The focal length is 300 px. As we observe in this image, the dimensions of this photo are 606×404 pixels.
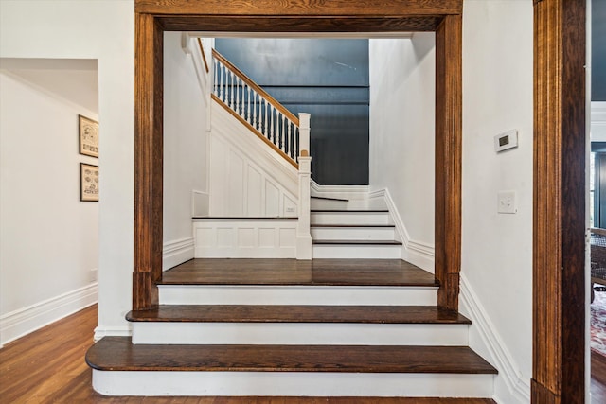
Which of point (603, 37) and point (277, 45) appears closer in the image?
point (603, 37)

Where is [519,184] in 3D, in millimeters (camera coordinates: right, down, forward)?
(1050, -87, 1446)

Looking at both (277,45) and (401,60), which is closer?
(401,60)

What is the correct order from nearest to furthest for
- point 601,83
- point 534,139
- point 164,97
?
1. point 534,139
2. point 164,97
3. point 601,83

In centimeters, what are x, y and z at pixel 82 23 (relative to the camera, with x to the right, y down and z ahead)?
(-146, -119, 198)

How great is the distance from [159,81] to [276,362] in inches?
77.4

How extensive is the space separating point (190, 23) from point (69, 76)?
116cm

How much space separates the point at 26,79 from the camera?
2.36 metres

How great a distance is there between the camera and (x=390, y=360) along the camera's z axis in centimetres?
162

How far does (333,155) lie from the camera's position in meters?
4.88

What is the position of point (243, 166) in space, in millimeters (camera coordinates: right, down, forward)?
(-736, -436, 3707)

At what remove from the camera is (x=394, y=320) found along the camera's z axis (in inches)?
69.2

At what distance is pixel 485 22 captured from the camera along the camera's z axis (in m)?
1.71

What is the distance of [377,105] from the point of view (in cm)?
414

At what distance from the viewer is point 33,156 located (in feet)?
8.13

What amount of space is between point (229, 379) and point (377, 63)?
409 centimetres

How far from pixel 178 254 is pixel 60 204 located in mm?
1250

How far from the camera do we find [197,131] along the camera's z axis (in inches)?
129

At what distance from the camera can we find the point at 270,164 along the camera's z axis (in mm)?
3695

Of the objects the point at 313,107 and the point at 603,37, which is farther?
the point at 313,107

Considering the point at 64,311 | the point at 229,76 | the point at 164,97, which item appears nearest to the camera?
the point at 164,97

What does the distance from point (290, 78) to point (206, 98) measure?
5.91 ft

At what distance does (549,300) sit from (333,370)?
104 cm
